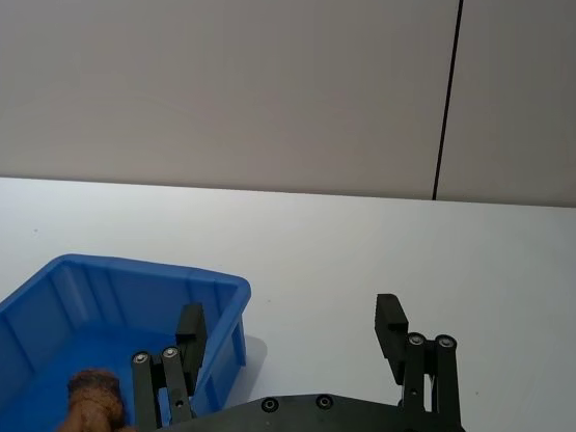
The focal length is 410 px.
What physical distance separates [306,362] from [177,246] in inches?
8.78

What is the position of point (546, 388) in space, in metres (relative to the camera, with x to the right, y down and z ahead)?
(0.189, 0.127, 0.305)

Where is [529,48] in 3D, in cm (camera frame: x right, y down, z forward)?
(26.1, -18.1, 43.8)

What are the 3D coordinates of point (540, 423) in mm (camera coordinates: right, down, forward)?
(171, 141, 283)

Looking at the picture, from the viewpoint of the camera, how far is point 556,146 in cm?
48.8

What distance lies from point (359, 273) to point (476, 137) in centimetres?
23.4

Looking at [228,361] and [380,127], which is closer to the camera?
[228,361]

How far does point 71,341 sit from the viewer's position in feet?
1.156

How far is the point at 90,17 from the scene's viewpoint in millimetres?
506

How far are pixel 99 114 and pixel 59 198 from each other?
13.7cm

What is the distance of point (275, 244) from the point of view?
18.74 inches

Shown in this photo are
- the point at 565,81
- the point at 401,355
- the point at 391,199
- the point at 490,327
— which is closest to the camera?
the point at 401,355

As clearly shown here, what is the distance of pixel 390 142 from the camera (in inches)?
20.69

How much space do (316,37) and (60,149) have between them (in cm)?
42.9

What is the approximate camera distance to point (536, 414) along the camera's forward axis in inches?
11.34

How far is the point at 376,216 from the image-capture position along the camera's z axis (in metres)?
0.514

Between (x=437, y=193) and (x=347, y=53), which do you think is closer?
(x=347, y=53)

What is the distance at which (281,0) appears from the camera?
46.2 centimetres

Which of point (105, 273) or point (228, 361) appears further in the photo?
point (105, 273)

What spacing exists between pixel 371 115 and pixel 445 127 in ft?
0.300

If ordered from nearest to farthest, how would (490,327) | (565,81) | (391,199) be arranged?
(490,327)
(565,81)
(391,199)

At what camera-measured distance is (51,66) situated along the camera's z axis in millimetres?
550

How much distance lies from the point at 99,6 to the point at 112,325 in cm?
39.3
